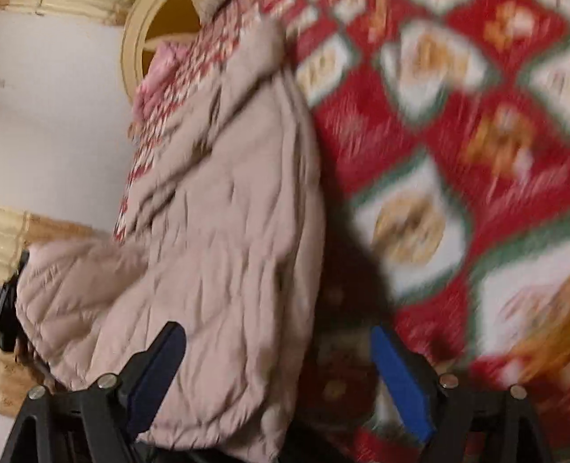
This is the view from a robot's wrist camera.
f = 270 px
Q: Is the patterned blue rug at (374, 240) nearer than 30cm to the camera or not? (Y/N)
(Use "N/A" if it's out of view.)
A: N/A
Q: I want to know how far the point at (156, 79) is from the camera. Tell me briefly.
A: From the lens, the point at (156, 79) is about 132.4cm away.
Q: Find the bedspread. Give the pixel, then the depth in cm. (Use "N/A" if it's out of view.)
A: (483, 127), 10.6cm
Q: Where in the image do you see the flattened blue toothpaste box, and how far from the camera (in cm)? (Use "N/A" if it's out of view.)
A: N/A
